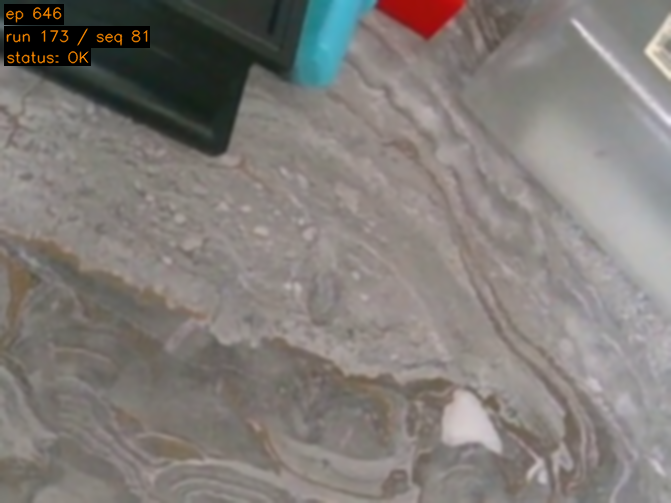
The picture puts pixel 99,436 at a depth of 18 centimeters.
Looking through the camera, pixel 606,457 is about 27 centimeters away.
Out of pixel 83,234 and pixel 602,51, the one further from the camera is pixel 602,51.
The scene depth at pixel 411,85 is 29 centimeters.
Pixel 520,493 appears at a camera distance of 24 centimeters.
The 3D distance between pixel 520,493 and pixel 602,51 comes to 13 centimeters.
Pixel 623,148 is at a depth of 27 centimeters.
